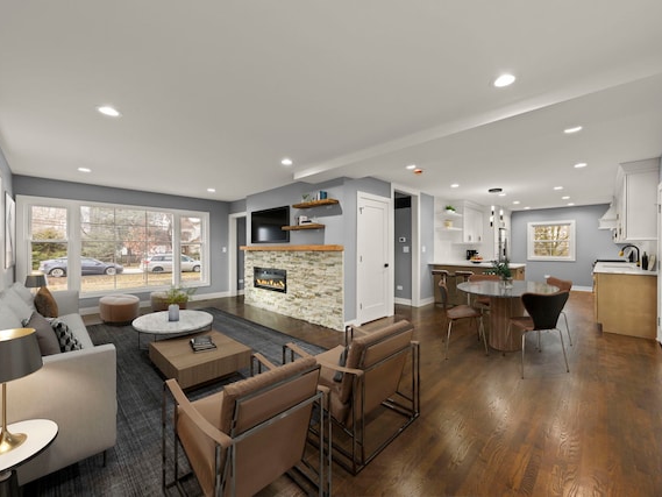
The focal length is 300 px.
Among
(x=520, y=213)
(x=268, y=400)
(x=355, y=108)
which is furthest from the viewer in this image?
(x=520, y=213)

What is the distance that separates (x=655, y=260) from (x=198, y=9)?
5.88 metres

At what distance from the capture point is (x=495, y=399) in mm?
2456

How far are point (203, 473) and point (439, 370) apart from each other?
2.41 metres

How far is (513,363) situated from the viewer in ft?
10.4

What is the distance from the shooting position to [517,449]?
1.85m

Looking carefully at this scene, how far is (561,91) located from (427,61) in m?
1.09

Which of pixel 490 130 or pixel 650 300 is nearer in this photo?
pixel 490 130

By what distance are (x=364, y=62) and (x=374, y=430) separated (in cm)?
251

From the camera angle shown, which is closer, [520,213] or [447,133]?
[447,133]

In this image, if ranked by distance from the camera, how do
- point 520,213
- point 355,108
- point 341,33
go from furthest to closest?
point 520,213
point 355,108
point 341,33

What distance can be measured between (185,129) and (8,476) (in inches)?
113

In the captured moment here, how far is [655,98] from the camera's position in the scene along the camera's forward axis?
81.7 inches

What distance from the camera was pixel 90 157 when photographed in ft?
14.0

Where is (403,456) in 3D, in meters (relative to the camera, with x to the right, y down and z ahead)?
(0.45, 1.28, 1.84)

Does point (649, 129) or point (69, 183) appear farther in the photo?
point (69, 183)

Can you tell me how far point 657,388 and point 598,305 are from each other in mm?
2012

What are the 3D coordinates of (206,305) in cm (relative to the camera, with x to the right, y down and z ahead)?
(-269, 124, 678)

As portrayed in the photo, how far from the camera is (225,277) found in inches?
317

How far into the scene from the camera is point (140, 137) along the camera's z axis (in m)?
3.47

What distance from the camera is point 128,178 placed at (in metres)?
5.52

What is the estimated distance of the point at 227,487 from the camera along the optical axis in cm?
124

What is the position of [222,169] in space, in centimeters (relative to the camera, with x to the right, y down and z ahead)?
(-165, -122, 478)
